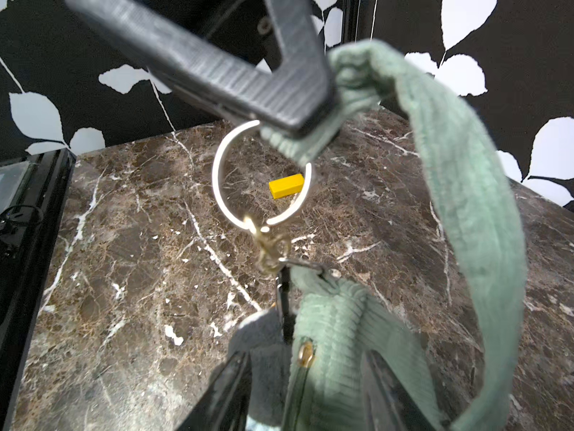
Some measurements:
**Question:** I need to know: is pixel x=250, y=184 over 9.7 inches from the camera?
(A) No (B) Yes
**Answer:** B

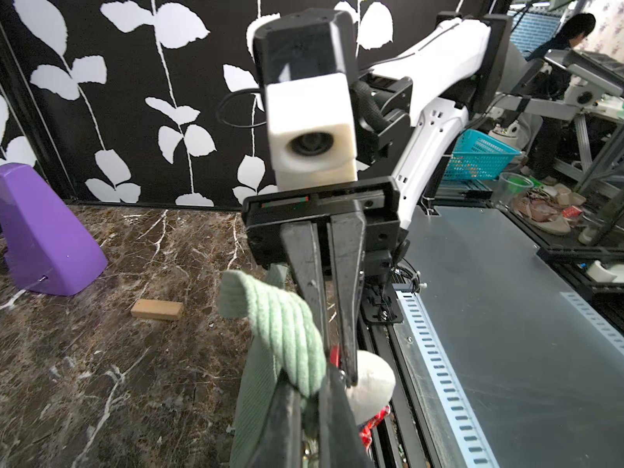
**Question:** I need to know: is pixel x=167, y=246 over 40 inches from the camera?
(A) Yes (B) No
**Answer:** B

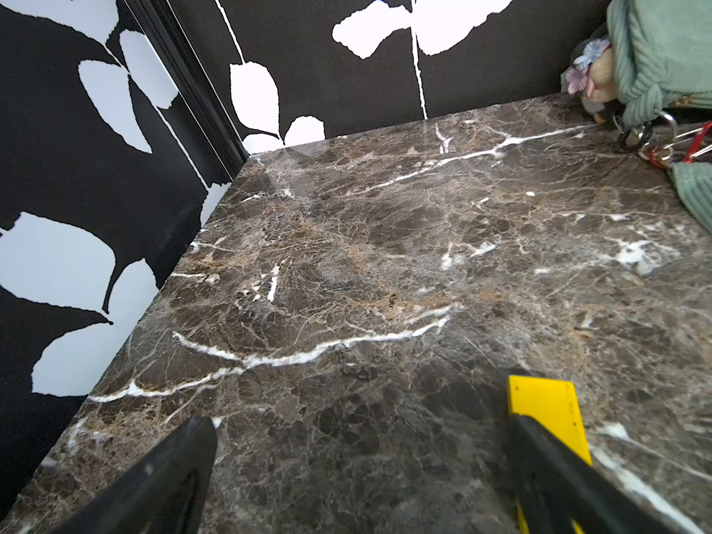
**Question:** I need to know: is pixel x=630, y=438 over 2 inches from the camera?
(A) No (B) Yes
**Answer:** B

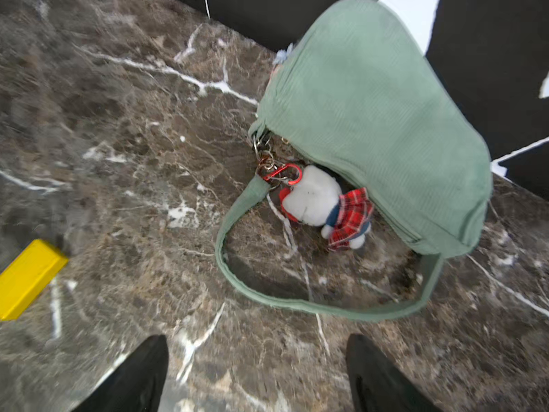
**Question:** I need to know: is pixel x=335, y=352 over 20 inches from the camera?
(A) Yes (B) No
**Answer:** B

